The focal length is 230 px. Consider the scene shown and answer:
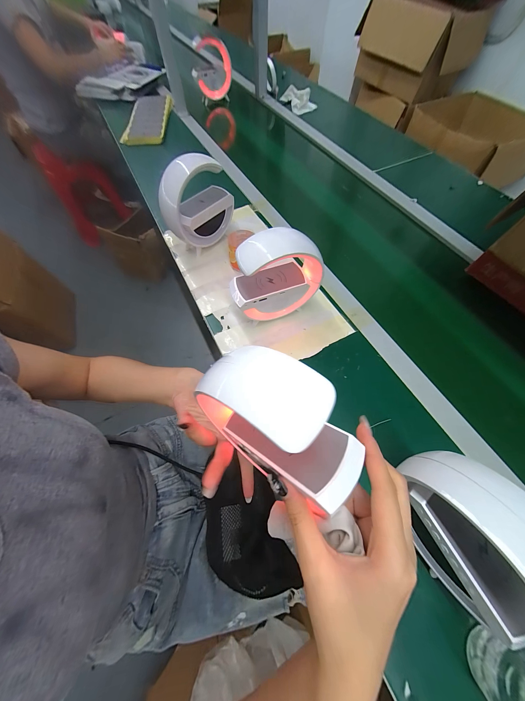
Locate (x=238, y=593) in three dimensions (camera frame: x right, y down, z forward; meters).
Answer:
(-0.040, 0.410, 0.383)

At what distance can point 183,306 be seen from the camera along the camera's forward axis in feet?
5.006

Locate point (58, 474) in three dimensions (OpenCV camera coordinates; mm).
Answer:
(-179, 109, 199)

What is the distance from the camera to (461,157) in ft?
3.709

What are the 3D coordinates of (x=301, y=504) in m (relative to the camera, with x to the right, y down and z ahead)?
(0.028, 0.111, 0.163)

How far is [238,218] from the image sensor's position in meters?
0.572

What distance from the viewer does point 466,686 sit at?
23.1 centimetres

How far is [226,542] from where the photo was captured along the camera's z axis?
394 millimetres

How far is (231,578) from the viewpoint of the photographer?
0.382 m

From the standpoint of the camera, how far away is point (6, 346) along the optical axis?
230mm

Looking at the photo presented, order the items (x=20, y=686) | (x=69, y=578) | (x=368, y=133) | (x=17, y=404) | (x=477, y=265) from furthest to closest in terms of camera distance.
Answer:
(x=368, y=133)
(x=477, y=265)
(x=17, y=404)
(x=69, y=578)
(x=20, y=686)

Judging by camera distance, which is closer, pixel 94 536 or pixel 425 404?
pixel 94 536

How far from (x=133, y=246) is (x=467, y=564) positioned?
165.2cm

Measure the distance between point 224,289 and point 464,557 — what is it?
48.6 cm

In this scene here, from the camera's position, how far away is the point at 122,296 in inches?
72.73

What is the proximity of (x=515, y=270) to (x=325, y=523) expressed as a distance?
534 millimetres

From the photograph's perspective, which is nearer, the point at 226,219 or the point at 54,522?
the point at 54,522

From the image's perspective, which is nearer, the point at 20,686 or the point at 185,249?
the point at 20,686

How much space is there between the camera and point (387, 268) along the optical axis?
61.6cm

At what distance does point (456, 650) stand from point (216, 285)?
0.600 metres

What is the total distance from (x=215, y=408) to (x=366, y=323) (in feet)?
1.084

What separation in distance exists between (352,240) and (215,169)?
43.2 centimetres

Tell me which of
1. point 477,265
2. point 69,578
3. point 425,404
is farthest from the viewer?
point 477,265
